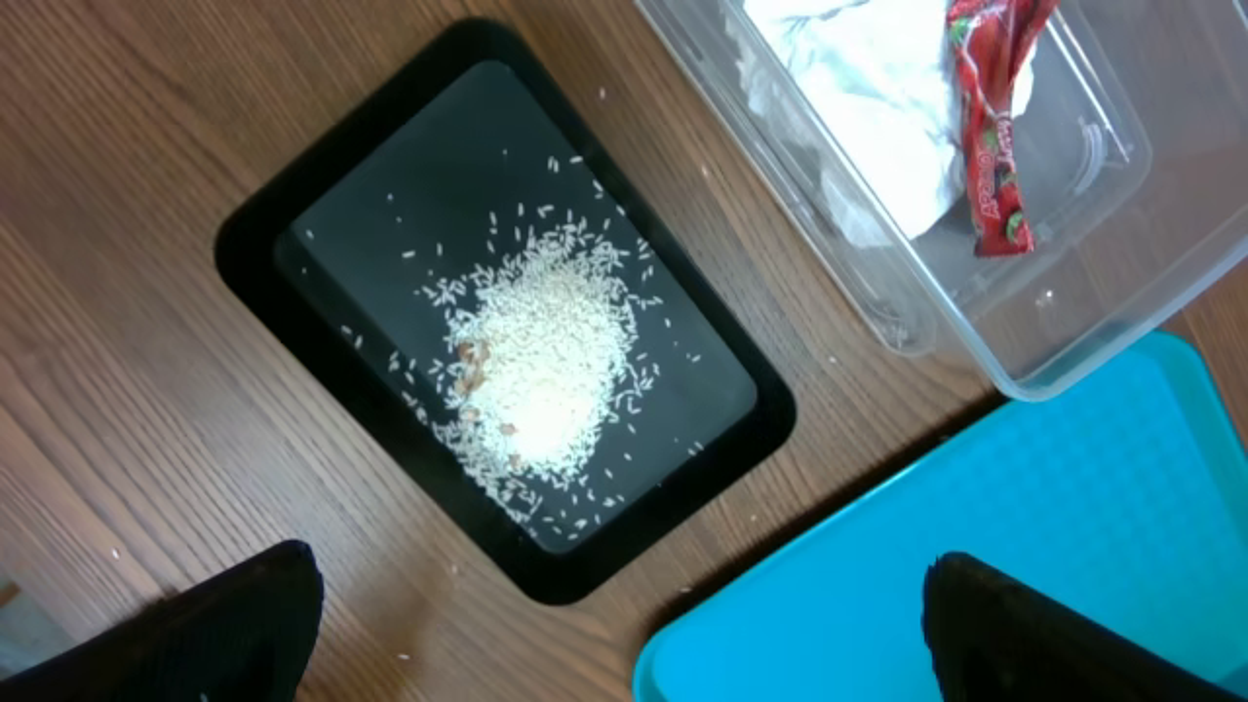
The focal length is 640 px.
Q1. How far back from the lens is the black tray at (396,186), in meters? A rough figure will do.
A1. approximately 0.34 meters

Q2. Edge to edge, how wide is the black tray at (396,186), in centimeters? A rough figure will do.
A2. approximately 21 centimeters

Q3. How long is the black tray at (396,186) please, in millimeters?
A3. approximately 296 millimeters

